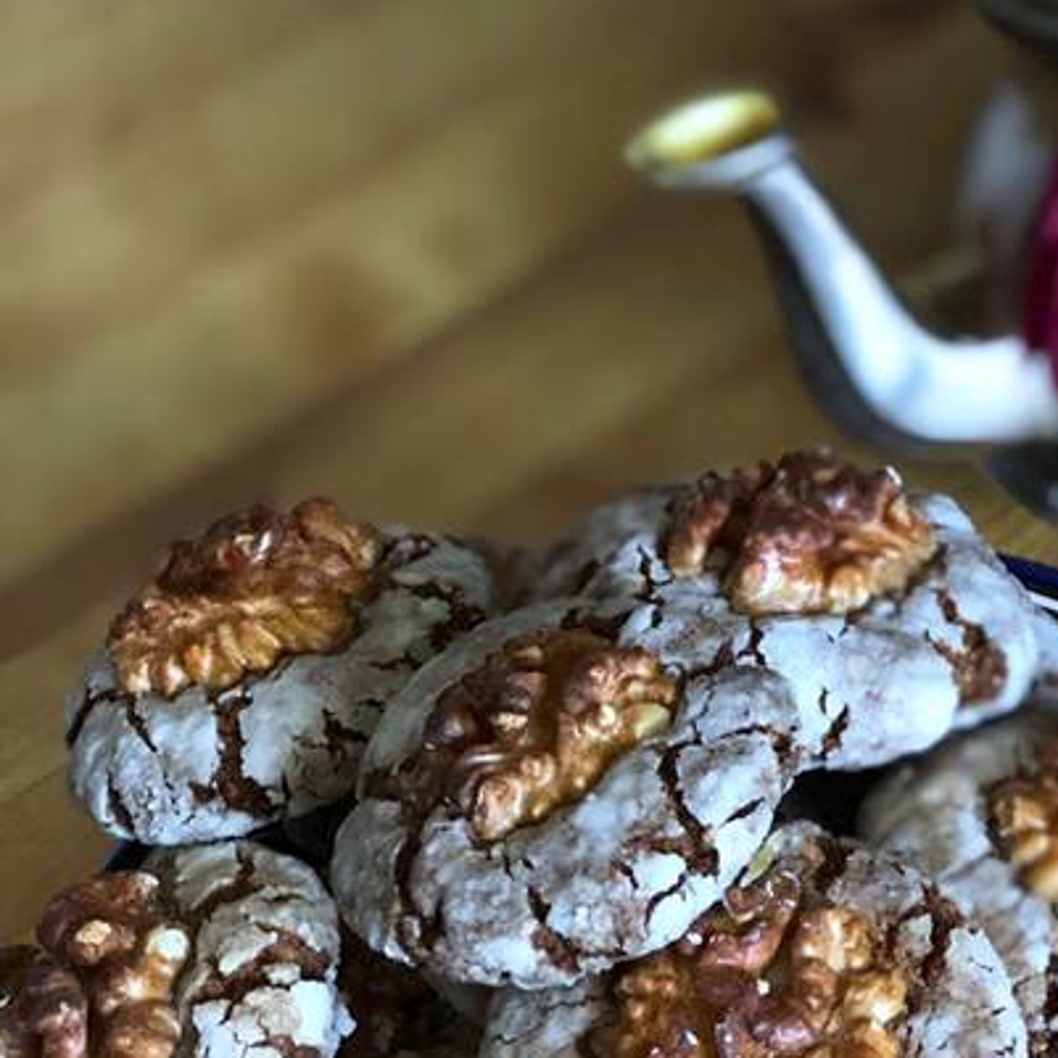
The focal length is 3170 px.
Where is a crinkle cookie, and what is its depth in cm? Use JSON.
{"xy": [816, 600], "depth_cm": 34.5}
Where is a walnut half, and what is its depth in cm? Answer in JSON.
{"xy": [534, 729], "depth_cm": 32.9}
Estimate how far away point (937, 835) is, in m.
0.349
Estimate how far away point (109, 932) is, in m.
0.336
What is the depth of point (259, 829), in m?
0.349
